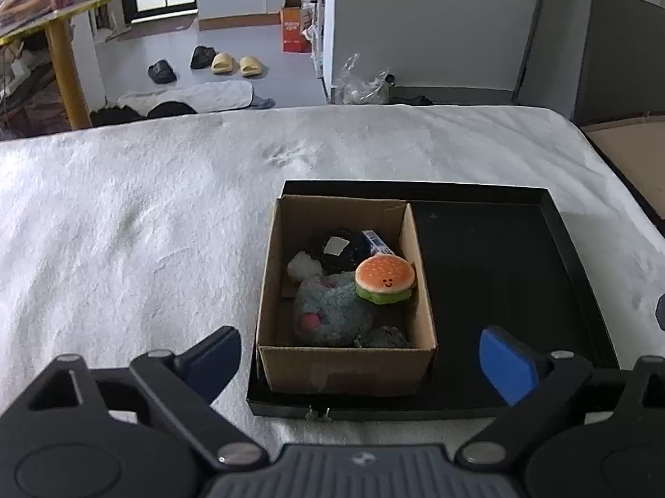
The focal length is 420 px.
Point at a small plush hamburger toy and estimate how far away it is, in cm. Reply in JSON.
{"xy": [385, 279], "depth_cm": 39.5}
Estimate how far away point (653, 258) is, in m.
0.552
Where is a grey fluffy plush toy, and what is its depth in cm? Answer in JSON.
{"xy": [331, 310], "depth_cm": 38.8}
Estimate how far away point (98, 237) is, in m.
0.540
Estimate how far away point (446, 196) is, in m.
0.613
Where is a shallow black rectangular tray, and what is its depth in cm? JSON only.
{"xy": [563, 246], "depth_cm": 54.7}
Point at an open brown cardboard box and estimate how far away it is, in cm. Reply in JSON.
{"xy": [345, 363], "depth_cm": 34.3}
